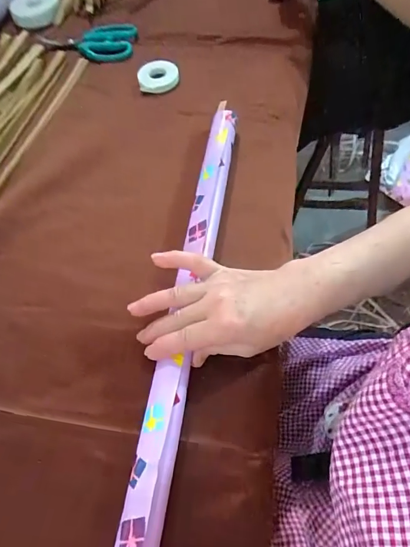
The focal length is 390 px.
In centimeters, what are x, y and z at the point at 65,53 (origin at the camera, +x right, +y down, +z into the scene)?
(-21.8, -34.2, 61.5)

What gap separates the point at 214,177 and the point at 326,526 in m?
0.358

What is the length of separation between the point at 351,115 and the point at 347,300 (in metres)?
0.760

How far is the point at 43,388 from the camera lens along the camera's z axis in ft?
1.172

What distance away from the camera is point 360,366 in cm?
48.0

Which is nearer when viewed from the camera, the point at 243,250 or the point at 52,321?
the point at 52,321

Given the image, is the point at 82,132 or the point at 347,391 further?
the point at 82,132

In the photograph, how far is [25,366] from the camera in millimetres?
368

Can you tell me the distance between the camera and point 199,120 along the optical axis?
53.1cm

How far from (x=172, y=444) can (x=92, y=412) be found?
8.3 centimetres

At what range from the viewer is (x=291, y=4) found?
2.115 ft

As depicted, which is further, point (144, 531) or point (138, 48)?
point (138, 48)

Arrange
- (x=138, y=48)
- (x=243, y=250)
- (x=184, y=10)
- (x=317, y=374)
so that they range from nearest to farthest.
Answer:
(x=243, y=250) < (x=317, y=374) < (x=138, y=48) < (x=184, y=10)

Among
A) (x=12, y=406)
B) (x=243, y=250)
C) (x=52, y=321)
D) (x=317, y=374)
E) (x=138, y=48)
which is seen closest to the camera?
(x=12, y=406)

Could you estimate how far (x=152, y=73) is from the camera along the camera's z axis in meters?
0.567

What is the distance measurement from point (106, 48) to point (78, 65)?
0.055 meters

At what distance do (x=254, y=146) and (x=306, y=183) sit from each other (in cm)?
70.6

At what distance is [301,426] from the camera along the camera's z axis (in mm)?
495

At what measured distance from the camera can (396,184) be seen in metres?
1.386

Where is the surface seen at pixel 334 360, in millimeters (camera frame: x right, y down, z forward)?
(172, 115, 521)

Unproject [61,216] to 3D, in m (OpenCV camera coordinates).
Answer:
(-0.169, -0.067, 0.464)

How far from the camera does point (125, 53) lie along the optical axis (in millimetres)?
617

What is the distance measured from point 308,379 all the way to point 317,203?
77.3 centimetres
